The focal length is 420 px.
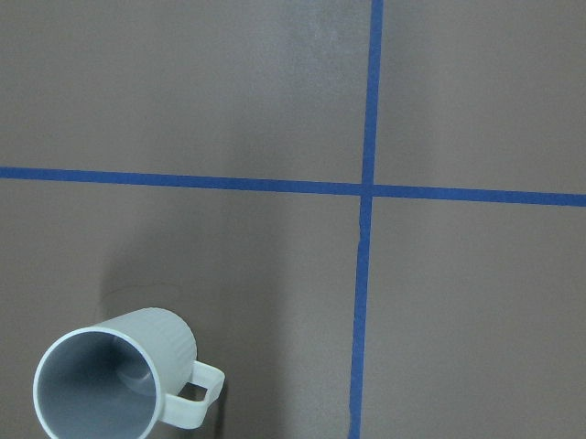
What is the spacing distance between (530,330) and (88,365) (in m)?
0.358

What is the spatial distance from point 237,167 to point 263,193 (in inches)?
1.25

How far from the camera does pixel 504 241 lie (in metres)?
0.353

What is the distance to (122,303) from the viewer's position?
1.208ft

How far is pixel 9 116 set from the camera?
1.245ft

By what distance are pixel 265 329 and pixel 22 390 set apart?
0.221 m

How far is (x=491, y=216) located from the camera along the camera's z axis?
354mm

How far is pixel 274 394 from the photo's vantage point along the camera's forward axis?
14.10 inches

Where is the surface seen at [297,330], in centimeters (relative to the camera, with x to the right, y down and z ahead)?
(0.3, 9.6, 35.9)

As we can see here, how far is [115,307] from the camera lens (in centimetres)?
36.8

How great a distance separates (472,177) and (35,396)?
361 millimetres

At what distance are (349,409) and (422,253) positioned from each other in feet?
0.473

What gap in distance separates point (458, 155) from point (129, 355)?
12.94 inches

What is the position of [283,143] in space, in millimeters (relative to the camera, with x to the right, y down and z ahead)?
(-9, -65, 366)

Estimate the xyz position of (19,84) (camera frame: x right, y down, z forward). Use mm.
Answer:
(-247, -121, 380)

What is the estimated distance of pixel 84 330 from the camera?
0.886 ft

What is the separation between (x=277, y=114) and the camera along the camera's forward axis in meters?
0.367

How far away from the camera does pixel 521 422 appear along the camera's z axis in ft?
1.138
